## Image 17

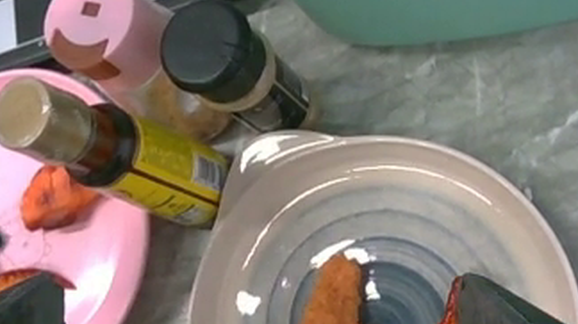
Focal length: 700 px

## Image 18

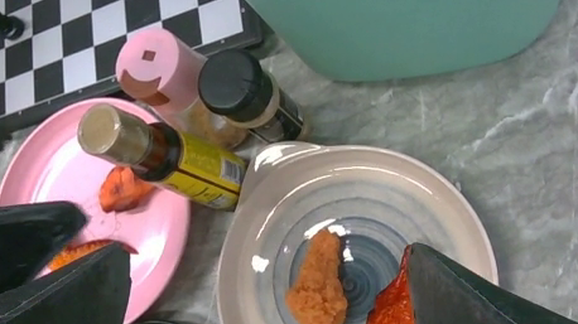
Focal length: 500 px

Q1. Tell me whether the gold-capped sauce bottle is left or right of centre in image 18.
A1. Left.

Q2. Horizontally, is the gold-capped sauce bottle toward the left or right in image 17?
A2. Left.

